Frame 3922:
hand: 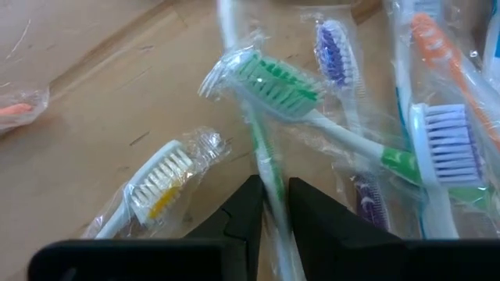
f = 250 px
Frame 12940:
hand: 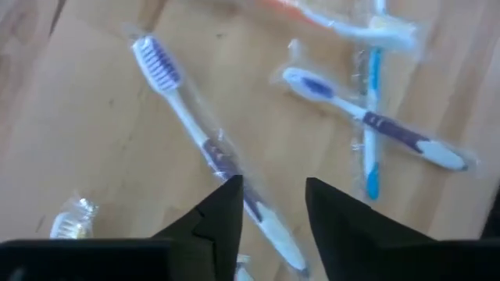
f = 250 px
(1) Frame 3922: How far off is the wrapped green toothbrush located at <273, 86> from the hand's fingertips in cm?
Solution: 4.5
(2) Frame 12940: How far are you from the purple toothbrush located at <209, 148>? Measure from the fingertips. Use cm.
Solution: 5.8
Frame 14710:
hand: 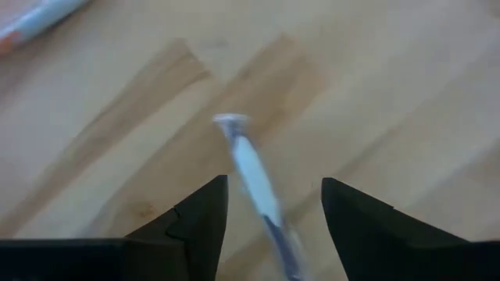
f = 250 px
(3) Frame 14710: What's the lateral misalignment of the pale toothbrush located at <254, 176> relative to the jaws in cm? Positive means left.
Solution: +0.9
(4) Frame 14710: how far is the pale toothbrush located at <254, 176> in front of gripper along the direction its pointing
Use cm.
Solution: 4.5
